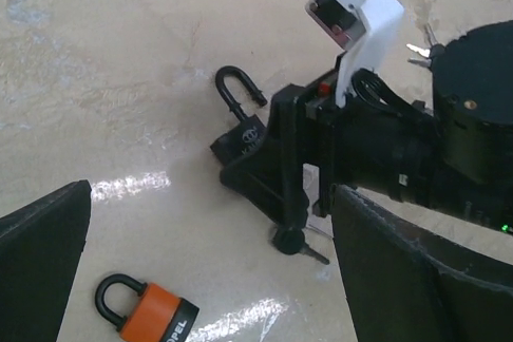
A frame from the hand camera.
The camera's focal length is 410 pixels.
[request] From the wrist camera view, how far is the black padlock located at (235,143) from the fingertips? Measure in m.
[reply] 0.202
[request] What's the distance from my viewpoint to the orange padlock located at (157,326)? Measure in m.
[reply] 0.285
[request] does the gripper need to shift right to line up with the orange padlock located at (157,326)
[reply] no
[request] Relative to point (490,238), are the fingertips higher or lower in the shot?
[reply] higher
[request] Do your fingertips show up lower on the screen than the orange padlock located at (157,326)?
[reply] no
